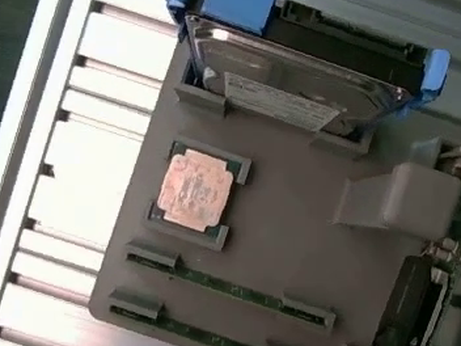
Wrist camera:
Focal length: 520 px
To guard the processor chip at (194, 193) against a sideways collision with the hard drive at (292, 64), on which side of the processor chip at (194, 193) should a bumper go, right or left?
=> right
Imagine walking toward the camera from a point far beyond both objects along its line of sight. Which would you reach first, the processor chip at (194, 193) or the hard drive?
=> the processor chip
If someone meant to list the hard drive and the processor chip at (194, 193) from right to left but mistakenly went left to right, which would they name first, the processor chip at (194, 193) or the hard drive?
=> the processor chip
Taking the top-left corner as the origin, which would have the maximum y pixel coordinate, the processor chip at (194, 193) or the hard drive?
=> the processor chip
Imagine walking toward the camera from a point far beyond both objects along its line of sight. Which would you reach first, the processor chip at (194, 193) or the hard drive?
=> the processor chip
